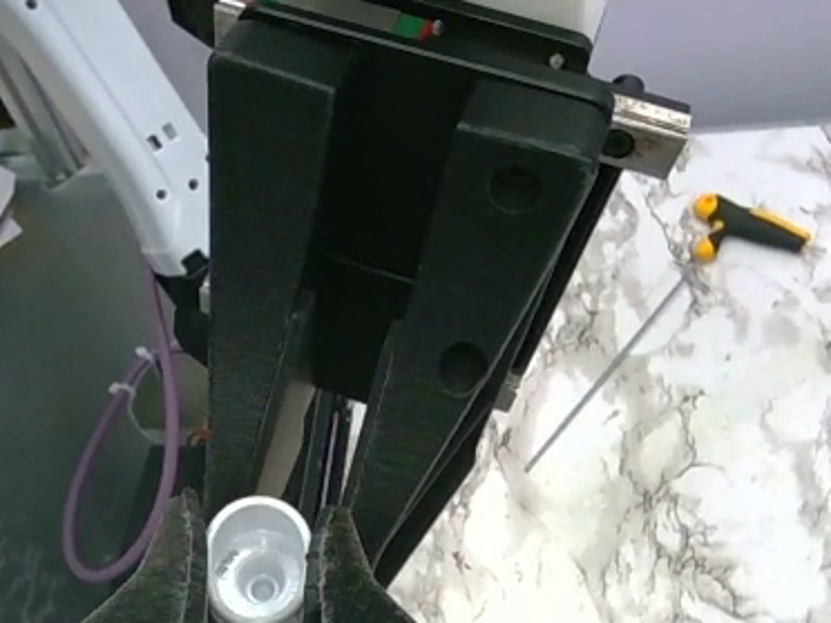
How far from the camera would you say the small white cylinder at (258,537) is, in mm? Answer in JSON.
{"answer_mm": 137}

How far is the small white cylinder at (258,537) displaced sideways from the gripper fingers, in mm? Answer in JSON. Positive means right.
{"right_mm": -3}

